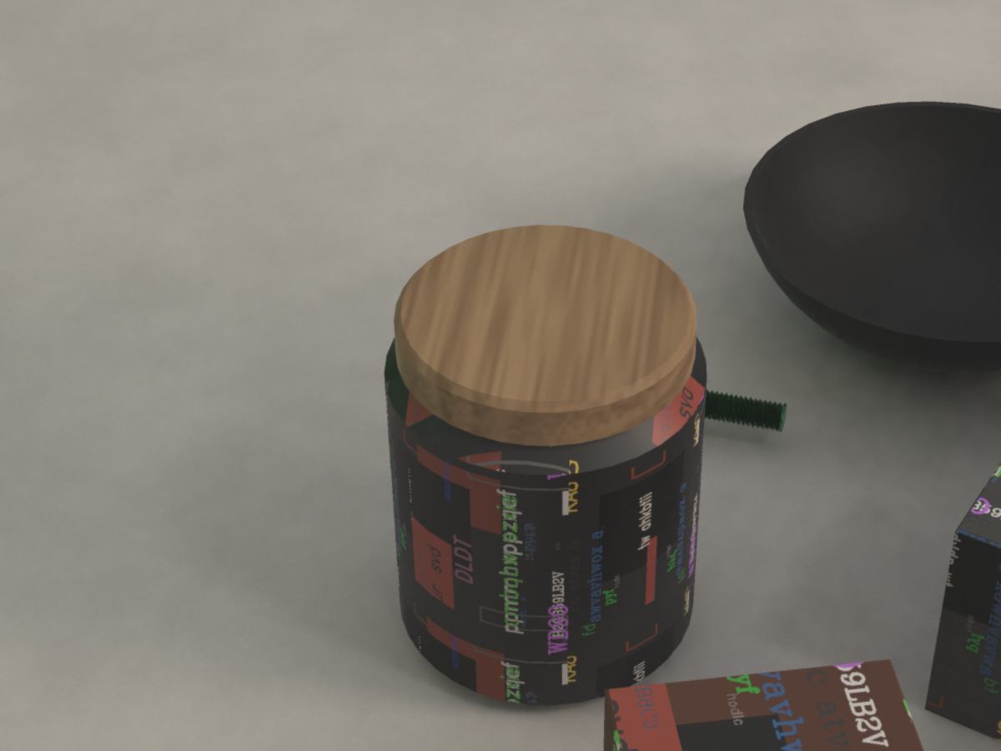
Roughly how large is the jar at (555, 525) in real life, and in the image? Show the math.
Physical size: about 13.5 cm
Edges: (535, 226), (567, 703)
Apparent size = sqrt((567 - 535)^2 + (703 - 226)^2) = 478 px
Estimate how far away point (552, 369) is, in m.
0.528
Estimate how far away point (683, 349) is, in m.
0.535
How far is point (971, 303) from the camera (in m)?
0.725
